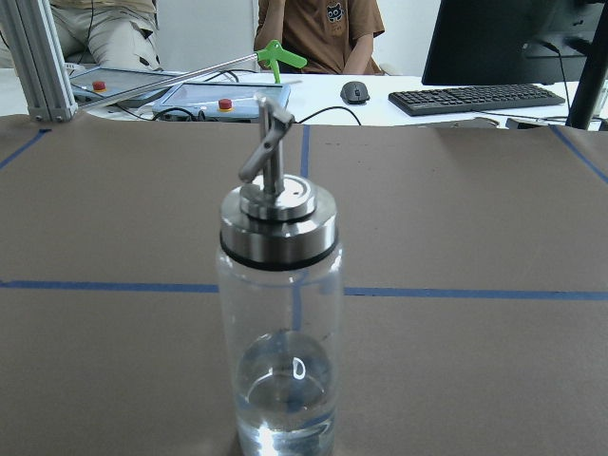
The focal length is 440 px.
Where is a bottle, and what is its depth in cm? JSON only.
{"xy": [279, 252], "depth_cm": 17.5}
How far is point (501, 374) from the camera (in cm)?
32.0
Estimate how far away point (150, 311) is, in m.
0.36
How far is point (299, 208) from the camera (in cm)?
17.9
